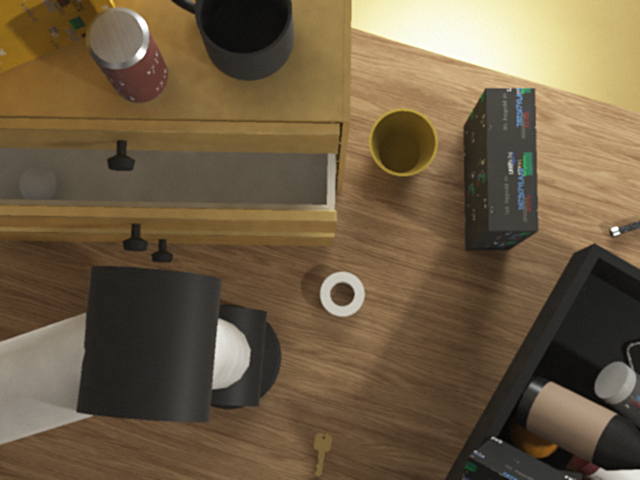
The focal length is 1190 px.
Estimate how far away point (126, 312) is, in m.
0.858
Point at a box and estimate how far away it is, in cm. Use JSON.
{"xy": [501, 169], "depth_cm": 134.4}
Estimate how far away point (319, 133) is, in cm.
112.8
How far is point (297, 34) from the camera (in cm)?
113.0
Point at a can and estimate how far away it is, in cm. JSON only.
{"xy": [127, 54], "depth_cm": 99.0}
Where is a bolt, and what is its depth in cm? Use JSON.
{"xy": [623, 229], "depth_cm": 153.7}
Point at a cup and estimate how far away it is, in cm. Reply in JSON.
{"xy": [403, 142], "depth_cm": 155.7}
